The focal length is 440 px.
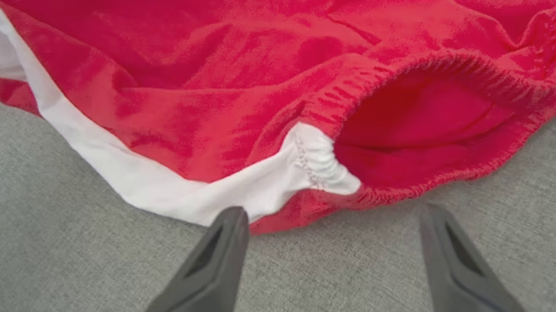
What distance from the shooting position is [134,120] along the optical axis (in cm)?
20.5

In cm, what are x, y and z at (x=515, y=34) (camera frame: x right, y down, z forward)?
(9.5, -4.9, 16.9)

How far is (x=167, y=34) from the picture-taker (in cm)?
23.2

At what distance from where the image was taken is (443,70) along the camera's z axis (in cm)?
14.0

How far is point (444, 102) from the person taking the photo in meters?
0.15

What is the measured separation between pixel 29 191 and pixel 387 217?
0.18 m

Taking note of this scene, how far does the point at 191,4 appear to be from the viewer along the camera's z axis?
0.24m

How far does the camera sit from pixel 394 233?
0.527 ft

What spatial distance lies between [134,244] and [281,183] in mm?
83

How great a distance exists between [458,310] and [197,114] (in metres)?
0.15

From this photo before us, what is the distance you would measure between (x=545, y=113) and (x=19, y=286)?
238mm

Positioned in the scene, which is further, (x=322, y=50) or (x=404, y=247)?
(x=322, y=50)

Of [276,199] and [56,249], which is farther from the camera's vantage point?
[56,249]

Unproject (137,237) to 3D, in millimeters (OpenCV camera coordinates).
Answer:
(-62, 36, 196)

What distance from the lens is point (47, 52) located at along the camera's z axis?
20.6 cm

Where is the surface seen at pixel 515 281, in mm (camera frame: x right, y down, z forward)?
(81, 43, 139)

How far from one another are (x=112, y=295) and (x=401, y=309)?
120mm

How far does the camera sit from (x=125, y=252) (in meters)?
0.20

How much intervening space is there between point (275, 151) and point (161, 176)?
5.8 cm

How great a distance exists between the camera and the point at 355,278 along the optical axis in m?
0.16

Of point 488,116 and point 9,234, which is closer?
point 488,116
